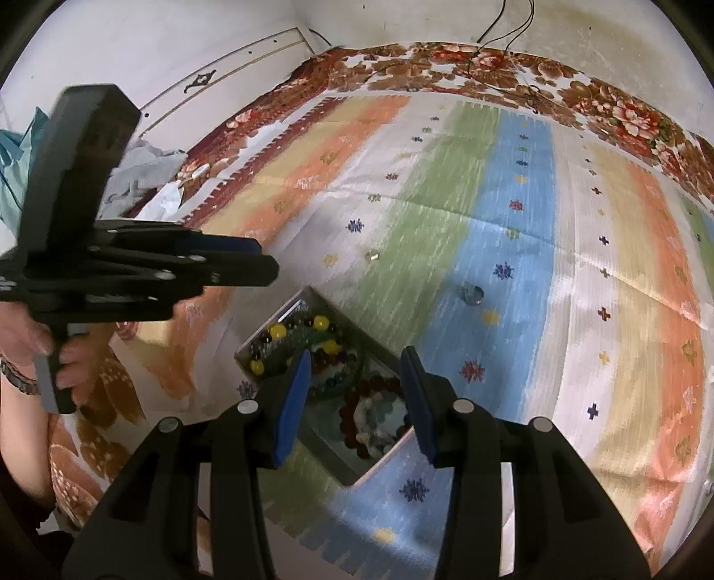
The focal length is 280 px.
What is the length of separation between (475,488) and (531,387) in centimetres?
20.7

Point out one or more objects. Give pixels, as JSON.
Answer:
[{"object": "floral bedspread", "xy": [602, 93]}, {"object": "small silver ring", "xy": [471, 294]}, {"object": "small open box", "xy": [352, 473]}]

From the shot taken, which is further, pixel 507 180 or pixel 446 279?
pixel 507 180

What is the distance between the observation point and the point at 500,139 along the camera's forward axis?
405mm

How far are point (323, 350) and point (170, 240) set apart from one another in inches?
6.44

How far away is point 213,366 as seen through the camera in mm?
277

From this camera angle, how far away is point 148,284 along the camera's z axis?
3.27 inches

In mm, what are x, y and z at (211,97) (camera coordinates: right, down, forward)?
(-524, -693, 706)

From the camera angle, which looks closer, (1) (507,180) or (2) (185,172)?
(1) (507,180)

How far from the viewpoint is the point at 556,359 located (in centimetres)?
20.6

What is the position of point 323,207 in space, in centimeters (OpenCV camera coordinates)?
(-4.7, -11.7, 38.0)

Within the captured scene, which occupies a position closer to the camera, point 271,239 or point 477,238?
point 477,238

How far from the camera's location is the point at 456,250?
0.299 meters

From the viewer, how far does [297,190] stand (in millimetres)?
417

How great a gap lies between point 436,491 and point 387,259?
0.246m

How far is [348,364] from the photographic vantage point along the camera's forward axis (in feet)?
0.795

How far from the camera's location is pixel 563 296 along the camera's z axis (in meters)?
0.237

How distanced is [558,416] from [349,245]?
11.77 inches
